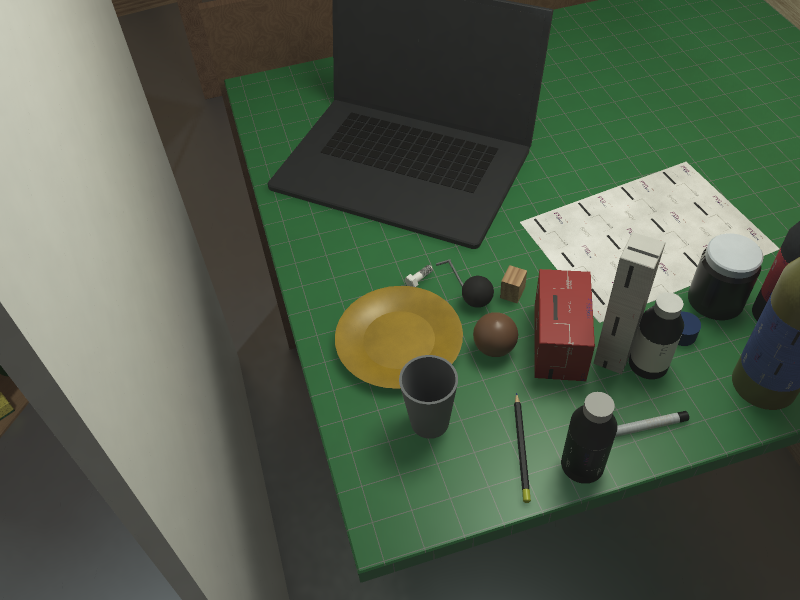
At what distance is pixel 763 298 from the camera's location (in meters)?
0.988

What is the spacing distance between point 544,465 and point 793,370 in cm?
29.5

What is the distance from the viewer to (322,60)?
144.0 centimetres

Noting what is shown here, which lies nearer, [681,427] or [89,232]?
[89,232]

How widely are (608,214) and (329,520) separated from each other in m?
0.980

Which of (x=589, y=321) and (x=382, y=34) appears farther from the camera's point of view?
(x=382, y=34)

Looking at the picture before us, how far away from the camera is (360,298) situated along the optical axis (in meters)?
1.051

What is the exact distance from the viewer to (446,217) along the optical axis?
1.146 metres

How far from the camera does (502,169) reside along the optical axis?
1207 mm

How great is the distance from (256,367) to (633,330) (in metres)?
1.301

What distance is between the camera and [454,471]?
89.7 centimetres

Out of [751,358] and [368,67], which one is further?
[368,67]

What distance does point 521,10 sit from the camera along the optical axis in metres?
1.119

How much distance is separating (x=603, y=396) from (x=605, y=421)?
0.026 metres

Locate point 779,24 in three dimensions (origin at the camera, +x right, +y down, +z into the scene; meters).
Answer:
(0.705, -0.512, 1.445)

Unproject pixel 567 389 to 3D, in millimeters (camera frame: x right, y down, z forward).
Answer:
(207, 111, 961)

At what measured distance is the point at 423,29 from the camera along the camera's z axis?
1.199 m
